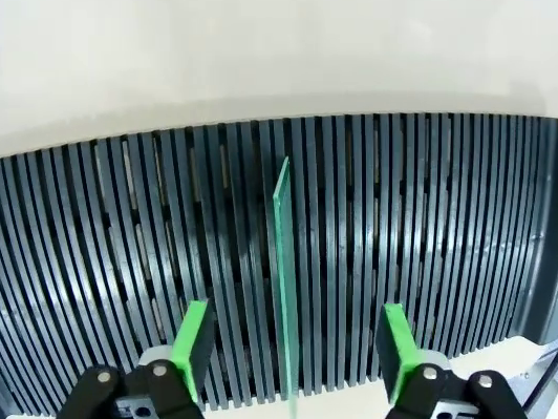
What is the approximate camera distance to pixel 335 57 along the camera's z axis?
0.643ft

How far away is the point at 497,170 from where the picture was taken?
212 mm

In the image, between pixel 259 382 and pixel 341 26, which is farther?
pixel 259 382

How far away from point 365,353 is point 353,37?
0.20m

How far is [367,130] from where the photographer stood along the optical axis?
0.620 ft

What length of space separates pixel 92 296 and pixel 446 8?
0.895ft

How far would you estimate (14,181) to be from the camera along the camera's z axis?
0.16 m

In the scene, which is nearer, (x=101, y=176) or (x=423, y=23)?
(x=101, y=176)

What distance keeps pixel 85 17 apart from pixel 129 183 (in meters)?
0.10

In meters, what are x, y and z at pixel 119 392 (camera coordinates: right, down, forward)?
(-0.046, 0.051, 0.091)

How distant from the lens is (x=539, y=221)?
22.7 cm

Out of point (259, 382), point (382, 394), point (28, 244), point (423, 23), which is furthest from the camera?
point (382, 394)

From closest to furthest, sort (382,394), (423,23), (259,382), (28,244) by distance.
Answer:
(28,244)
(423,23)
(259,382)
(382,394)

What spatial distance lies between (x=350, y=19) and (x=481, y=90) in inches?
4.05

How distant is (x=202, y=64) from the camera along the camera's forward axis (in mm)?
185

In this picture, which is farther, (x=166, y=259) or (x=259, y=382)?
(x=259, y=382)

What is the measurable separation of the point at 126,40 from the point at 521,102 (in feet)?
0.86

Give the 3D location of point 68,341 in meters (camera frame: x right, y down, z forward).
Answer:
(-0.127, 0.079, 0.192)

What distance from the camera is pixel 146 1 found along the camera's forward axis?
169 millimetres

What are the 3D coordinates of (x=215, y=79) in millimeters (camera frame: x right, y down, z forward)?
(-34, -69, 189)

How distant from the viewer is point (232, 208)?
192 mm

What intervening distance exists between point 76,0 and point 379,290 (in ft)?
0.80

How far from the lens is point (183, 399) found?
87 mm
